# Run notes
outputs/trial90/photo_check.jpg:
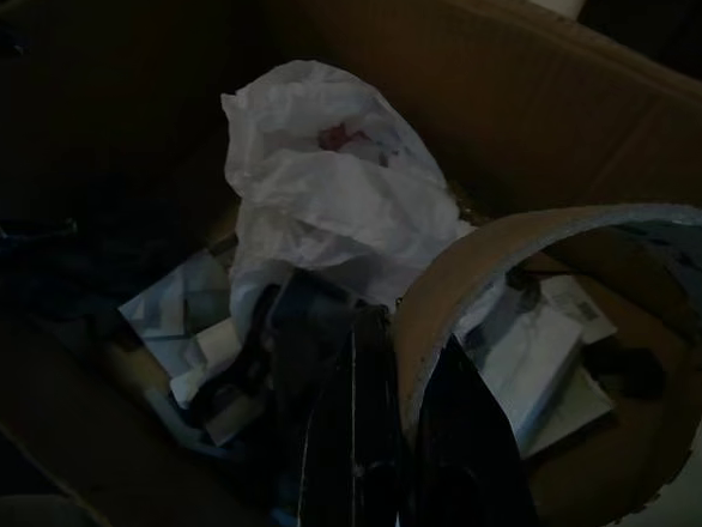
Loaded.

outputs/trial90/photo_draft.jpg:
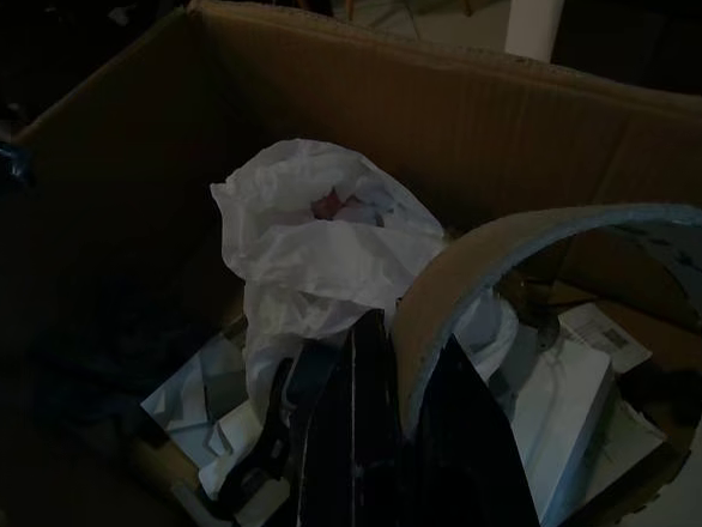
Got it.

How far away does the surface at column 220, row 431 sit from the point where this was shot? About 34.1 centimetres from the camera.
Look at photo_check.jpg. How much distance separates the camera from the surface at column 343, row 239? 28.6 centimetres.
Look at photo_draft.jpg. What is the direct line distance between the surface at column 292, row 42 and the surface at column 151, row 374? Approximately 26.6 centimetres.
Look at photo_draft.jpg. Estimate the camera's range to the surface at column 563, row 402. Roughly 28.3 centimetres.
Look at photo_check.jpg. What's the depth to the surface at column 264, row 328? That's 31.8 centimetres.
